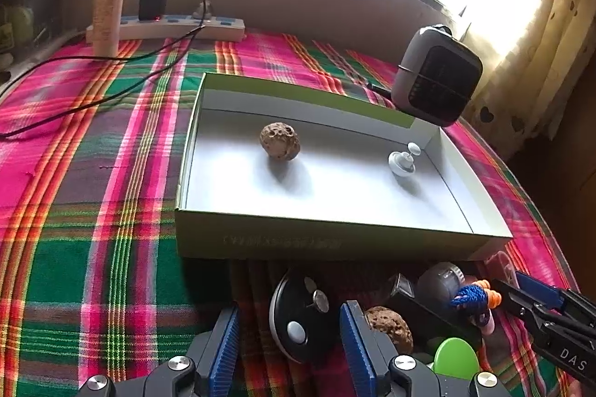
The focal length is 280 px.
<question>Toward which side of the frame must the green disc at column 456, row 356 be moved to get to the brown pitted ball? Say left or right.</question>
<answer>left</answer>
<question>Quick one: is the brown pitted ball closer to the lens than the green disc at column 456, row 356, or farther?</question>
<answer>farther</answer>
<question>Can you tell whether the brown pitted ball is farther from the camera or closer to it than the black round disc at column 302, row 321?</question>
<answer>farther</answer>
